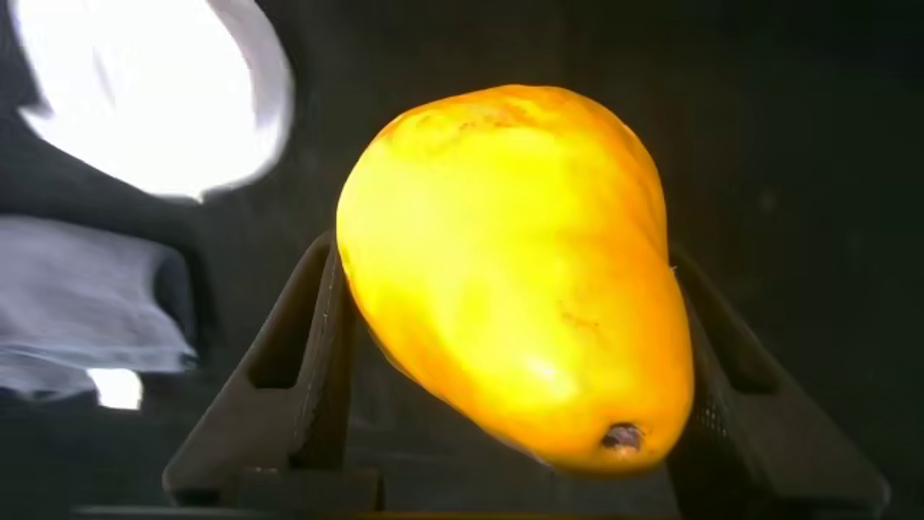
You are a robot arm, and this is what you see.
Q: Estimate the camera's range to the pear. Measure in metres.
A: 0.071
Q: Tell me the width of the pear in the real world. Measure in metres.
A: 0.056
